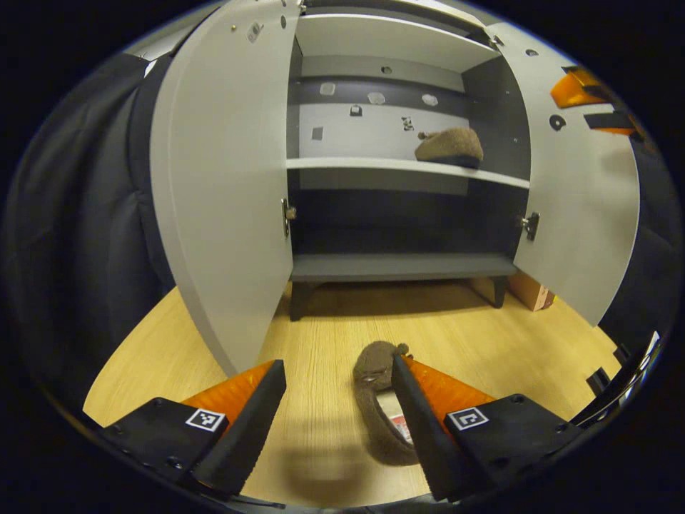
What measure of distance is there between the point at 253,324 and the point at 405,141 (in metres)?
0.670

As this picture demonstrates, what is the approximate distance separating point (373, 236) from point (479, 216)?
0.336 metres

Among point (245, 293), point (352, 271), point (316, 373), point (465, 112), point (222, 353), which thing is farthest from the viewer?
point (465, 112)

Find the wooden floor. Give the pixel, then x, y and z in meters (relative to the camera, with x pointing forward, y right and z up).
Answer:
(488, 335), at (0.402, 0.324, -0.196)

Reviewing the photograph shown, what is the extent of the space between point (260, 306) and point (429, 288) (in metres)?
0.473

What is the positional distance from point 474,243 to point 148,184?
122.7 cm

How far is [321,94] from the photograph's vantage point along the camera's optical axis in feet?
1.701

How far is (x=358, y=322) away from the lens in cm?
46.3

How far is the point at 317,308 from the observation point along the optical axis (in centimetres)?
50.3

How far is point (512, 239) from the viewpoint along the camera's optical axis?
44.7cm

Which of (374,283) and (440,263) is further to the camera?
(374,283)

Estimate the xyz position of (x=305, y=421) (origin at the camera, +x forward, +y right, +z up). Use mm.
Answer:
(239, -50, -262)

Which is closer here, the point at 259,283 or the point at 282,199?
the point at 259,283

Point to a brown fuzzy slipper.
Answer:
(381, 407)

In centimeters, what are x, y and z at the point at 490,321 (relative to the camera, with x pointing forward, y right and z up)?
(44.7, 35.8, -17.5)

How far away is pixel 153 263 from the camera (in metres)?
0.736

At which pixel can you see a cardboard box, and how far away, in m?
(531,293), 0.471 m

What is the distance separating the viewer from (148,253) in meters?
0.713

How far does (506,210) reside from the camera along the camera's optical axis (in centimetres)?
46.0

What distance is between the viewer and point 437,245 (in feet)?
1.840
